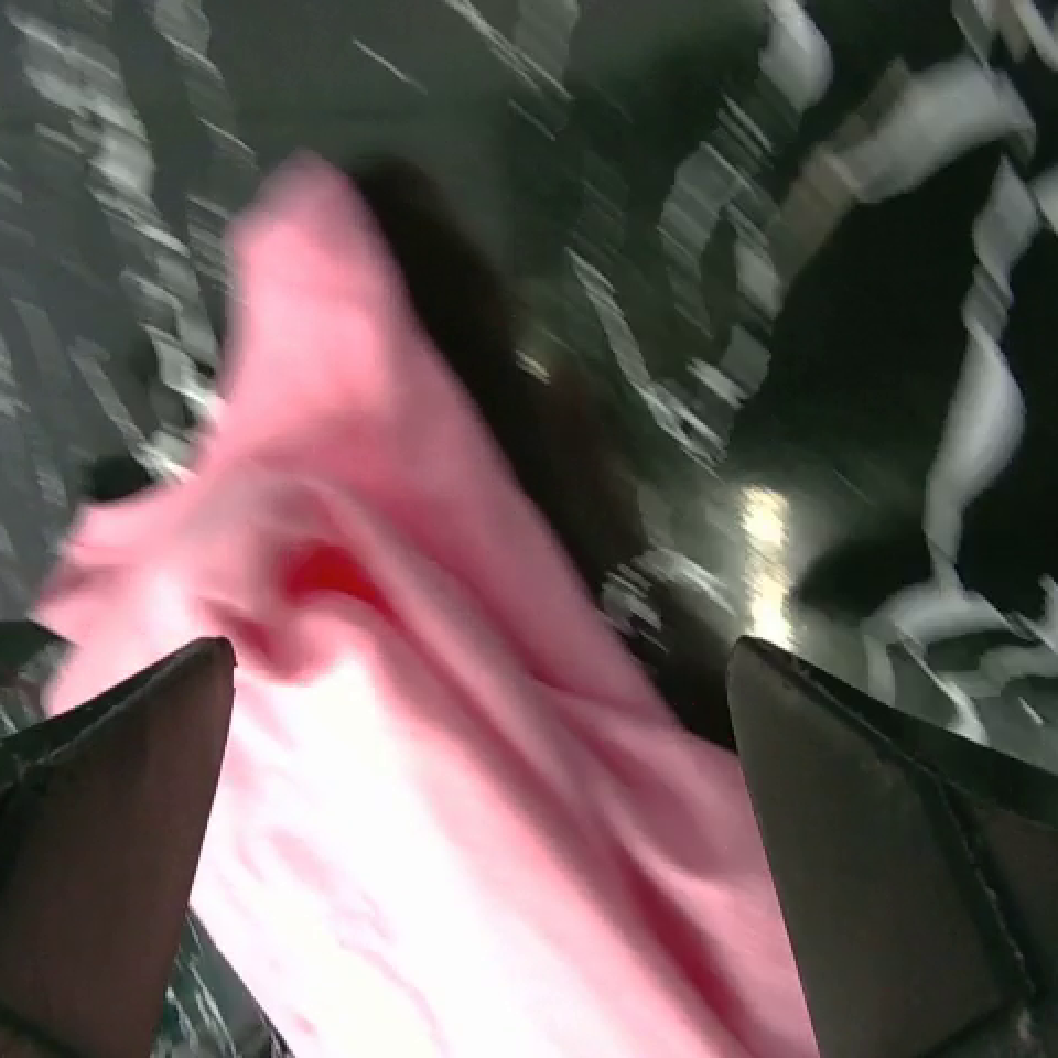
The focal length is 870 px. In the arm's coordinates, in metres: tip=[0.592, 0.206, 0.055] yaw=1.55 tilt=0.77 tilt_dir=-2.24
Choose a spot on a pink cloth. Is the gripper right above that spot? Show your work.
Pink cloth: at (477, 849)
Going straight down, the gripper lands at: (599, 566)
Gap right in the picture ~ 0.000 m
Gap up in the picture ~ -0.044 m
Picture right, in the arm's axes = (cos(yaw), sin(yaw)) = (cos(1.55), sin(1.55)) = (0.021, 1.000)
Picture up, in the arm's axes = (-sin(yaw), cos(yaw)) = (-1.000, 0.021)
Move = gap right * picture right + gap up * picture up = 0.000 * (0.021, 1.000) + (-0.044) * (-1.000, 0.021) = (0.044, -0.001) m
Target = tip + move = (0.592, 0.206) + (0.044, -0.001) = (0.636, 0.205) m
Length of the move = sqrt(0.044**2 + (-0.001)**2) = 0.044 m
Lined up (within 0.02 m)? 0.044 >= 0.02, so no
